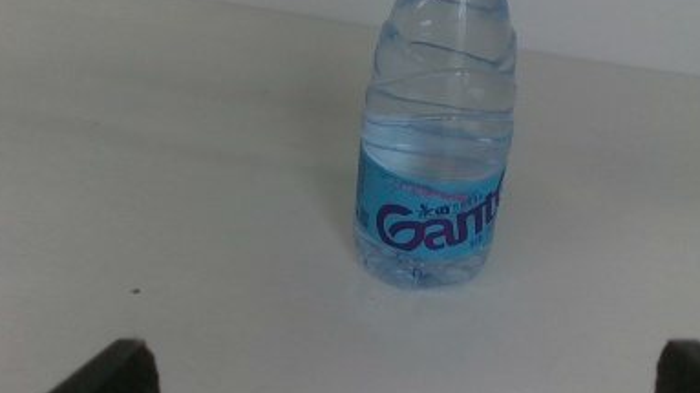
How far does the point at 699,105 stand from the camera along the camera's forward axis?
1.870 feet

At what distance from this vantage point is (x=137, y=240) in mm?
385

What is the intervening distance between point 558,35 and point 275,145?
26.3cm

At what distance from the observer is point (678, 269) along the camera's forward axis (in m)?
0.40

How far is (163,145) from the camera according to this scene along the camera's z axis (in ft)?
1.52

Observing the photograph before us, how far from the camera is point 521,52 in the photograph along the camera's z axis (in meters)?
0.63

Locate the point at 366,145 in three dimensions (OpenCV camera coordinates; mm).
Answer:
(7, -21, 341)

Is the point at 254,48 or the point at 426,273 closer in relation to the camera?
the point at 426,273

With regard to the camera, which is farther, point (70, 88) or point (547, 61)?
point (547, 61)

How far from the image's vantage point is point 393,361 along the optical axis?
0.33 metres

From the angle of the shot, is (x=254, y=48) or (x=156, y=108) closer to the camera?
(x=156, y=108)

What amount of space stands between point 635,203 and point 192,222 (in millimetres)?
235

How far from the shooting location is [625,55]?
2.015 feet

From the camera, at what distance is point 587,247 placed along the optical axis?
0.41 metres

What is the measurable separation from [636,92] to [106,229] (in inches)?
14.95

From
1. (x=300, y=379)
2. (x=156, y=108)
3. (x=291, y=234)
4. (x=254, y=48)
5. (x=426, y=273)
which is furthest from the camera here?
(x=254, y=48)

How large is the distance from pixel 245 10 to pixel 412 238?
14.43 inches

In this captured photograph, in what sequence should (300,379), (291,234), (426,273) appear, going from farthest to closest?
(291,234)
(426,273)
(300,379)

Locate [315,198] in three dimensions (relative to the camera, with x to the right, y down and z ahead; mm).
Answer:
(-18, 1, 428)

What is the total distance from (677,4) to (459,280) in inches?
13.22

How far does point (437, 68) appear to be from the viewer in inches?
12.33

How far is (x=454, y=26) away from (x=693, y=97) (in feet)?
1.12

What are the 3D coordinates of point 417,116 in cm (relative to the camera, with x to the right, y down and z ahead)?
(2.7, -3.2, 32.3)
